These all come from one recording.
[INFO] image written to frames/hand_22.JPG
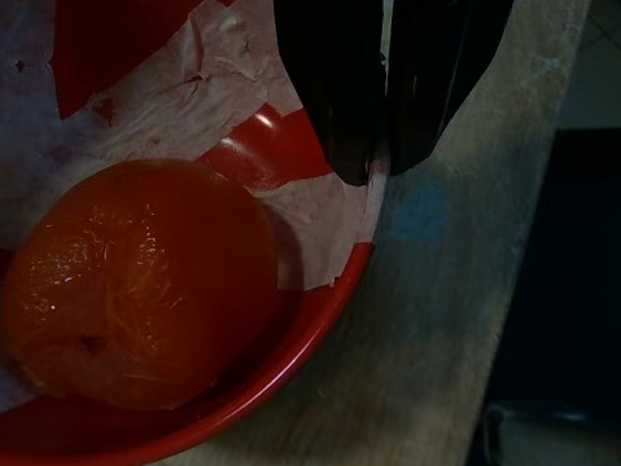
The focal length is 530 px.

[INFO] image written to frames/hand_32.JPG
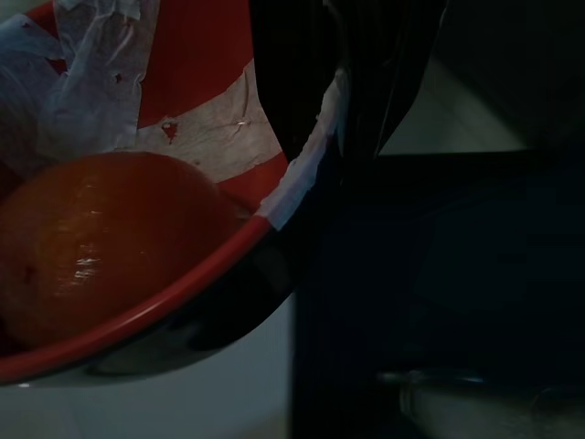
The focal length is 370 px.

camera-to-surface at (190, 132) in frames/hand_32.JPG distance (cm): 12.5
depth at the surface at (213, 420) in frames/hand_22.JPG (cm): 10.6
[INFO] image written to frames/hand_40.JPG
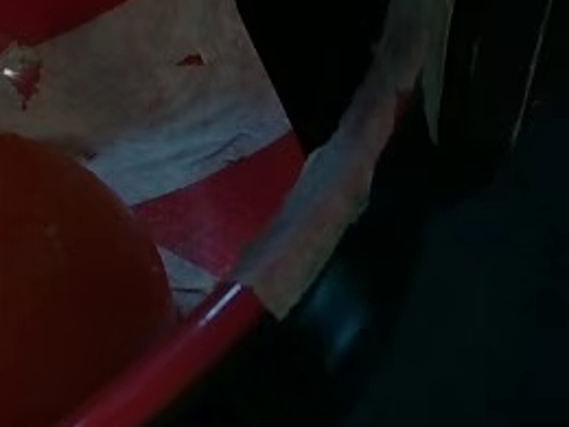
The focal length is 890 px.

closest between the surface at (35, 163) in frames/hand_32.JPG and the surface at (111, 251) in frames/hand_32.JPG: surface at (111, 251) in frames/hand_32.JPG
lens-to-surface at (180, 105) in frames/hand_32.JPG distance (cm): 12.8
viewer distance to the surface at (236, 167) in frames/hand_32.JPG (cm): 11.3
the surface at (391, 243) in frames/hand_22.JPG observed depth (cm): 17.3
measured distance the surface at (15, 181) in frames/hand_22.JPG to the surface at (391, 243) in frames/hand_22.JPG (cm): 12.0
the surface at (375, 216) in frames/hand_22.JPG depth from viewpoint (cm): 10.4
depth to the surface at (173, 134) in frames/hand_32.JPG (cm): 12.4
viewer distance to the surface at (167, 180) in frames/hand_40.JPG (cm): 13.0
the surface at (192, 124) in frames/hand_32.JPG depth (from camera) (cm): 12.6
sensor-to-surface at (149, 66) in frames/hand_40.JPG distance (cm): 14.0
